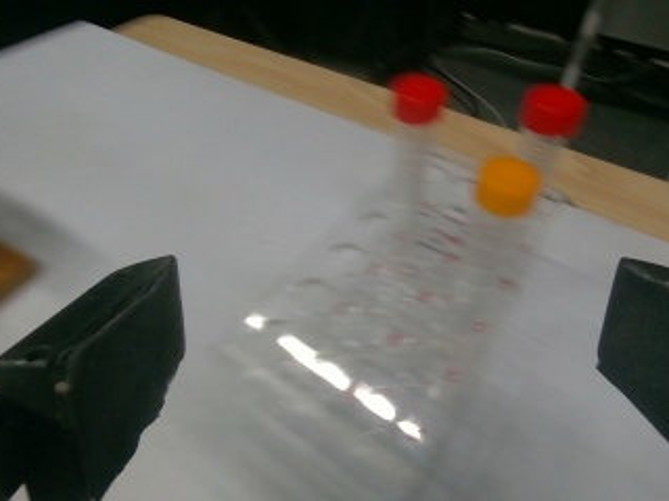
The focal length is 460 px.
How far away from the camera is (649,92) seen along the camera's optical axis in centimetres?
155.2

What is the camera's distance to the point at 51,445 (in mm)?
59

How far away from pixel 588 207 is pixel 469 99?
1.364 m

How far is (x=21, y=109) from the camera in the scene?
414mm

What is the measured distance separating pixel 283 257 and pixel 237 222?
1.84 inches

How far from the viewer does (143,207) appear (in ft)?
1.057

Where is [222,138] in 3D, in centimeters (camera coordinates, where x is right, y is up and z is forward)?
(-9.2, 9.2, 37.5)

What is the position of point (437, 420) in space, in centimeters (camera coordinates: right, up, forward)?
(3.4, -5.5, 14.6)

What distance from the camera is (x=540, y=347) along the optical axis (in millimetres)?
243

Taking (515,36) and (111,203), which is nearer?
(111,203)

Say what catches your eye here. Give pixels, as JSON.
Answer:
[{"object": "clear plastic rack", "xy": [394, 314]}]

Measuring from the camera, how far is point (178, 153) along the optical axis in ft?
1.193

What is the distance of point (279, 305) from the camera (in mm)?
180

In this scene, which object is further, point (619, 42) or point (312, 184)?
point (619, 42)

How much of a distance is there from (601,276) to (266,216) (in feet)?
0.714

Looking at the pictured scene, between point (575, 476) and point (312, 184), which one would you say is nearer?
point (575, 476)

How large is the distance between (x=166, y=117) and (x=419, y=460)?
13.46 inches

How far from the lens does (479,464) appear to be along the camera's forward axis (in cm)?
20.3
